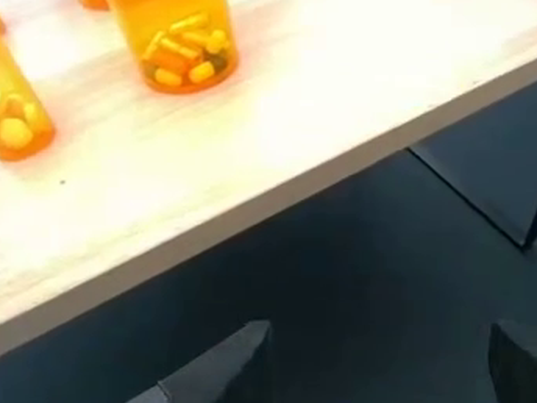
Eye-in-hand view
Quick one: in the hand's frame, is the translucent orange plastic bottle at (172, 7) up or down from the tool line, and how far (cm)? 7.8 cm up
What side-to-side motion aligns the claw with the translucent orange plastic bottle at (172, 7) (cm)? 6.4 cm to the left
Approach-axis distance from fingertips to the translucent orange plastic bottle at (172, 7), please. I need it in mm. approx. 91 mm
